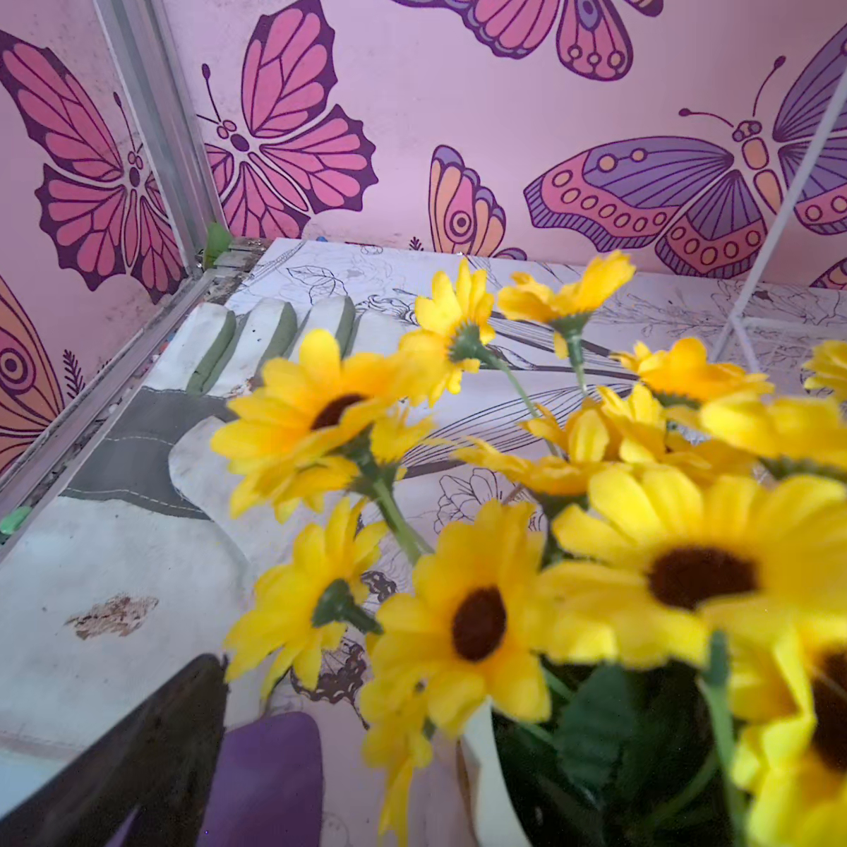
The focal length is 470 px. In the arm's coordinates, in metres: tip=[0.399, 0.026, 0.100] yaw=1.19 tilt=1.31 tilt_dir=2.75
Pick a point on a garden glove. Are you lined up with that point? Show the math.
Garden glove: at (137, 456)
Going straight down, the gripper lands at: (452, 797)
Error right in the image ≈ -0.162 m
Error up in the image ≈ 0.129 m
Image right, in the arm's axes = (cos(yaw), sin(yaw)) = (cos(1.19), sin(1.19)) = (0.372, 0.928)
Image up, in the arm's axes = (-sin(yaw), cos(yaw)) = (-0.928, 0.372)
Move = error right × image right + error up × image up = -0.162 × (0.372, 0.928) + 0.129 × (-0.928, 0.372) = (-0.180, -0.102) m
New position = tip + move = (0.399, 0.026) + (-0.180, -0.102) = (0.219, -0.076) m
Distance to move = √((-0.180)² + (-0.102)²) = 0.207 m
Lined up (within 0.02 m)? 0.207 ≥ 0.02, so no
